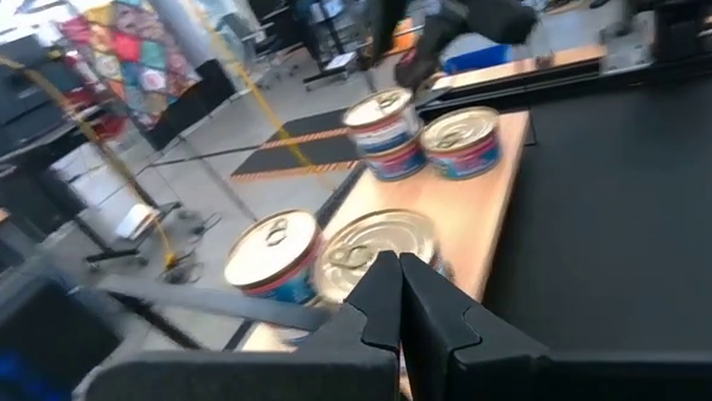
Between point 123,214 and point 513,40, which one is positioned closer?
point 513,40

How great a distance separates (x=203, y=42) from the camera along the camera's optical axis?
212.20 inches

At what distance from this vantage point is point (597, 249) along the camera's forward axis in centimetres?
34.3

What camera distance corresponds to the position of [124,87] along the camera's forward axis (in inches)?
186.13

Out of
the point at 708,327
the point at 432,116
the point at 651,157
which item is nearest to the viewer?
the point at 708,327

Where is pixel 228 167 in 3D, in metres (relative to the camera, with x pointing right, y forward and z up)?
(-1.157, 3.571, 0.301)

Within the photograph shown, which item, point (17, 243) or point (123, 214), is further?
point (123, 214)

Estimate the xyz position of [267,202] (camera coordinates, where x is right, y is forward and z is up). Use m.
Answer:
(-0.605, 2.679, -0.013)

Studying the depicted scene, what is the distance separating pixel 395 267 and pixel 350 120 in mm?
398

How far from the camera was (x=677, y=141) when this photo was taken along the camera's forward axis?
1.331 feet

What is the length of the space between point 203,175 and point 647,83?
363.4 cm

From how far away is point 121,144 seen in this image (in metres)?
4.60

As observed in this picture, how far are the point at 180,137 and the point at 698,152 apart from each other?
5.45m

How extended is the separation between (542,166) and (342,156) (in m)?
2.31

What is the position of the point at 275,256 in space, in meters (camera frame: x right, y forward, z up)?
(-0.064, 0.311, -0.045)

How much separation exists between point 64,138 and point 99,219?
3.642 ft

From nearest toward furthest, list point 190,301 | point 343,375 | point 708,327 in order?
1. point 343,375
2. point 190,301
3. point 708,327

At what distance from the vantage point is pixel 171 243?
2720mm

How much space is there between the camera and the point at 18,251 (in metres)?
2.00

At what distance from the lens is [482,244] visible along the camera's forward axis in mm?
348

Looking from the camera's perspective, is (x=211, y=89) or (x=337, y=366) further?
(x=211, y=89)

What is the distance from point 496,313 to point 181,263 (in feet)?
8.04

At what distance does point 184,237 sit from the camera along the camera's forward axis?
2.73 metres
